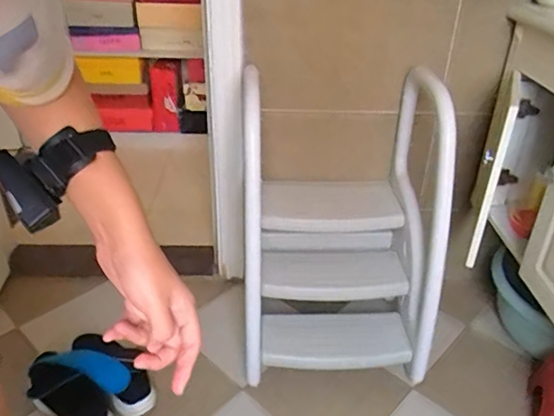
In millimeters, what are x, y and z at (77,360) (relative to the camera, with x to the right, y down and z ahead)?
(-445, 340, 1104)

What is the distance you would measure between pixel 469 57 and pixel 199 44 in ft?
3.725

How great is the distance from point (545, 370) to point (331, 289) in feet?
1.652

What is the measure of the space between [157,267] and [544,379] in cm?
100.4

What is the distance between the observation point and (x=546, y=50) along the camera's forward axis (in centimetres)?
101.5

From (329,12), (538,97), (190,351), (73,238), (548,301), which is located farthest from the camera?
(73,238)

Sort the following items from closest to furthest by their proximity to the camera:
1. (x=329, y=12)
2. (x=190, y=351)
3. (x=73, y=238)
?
1. (x=190, y=351)
2. (x=329, y=12)
3. (x=73, y=238)

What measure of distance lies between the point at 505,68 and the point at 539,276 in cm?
50.2

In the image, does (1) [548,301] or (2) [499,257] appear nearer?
(1) [548,301]

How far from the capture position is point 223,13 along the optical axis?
3.811 feet

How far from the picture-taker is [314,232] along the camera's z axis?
1332 mm

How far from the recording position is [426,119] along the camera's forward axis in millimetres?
1230

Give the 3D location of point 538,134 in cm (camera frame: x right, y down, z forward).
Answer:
(61.5, -17.2, 116.2)

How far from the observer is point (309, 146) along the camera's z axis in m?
1.347

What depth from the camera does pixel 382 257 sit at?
1.254 metres

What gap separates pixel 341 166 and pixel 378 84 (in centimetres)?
23.4

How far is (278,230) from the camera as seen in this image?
1.357 metres

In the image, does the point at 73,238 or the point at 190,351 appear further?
the point at 73,238

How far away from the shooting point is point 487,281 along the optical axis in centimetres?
135.4

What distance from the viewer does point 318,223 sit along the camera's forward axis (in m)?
1.339

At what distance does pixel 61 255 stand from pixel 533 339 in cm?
140.3

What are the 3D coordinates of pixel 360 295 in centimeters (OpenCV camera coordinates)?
(20.6, 21.6, 122.6)

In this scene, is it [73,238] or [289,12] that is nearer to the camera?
[289,12]
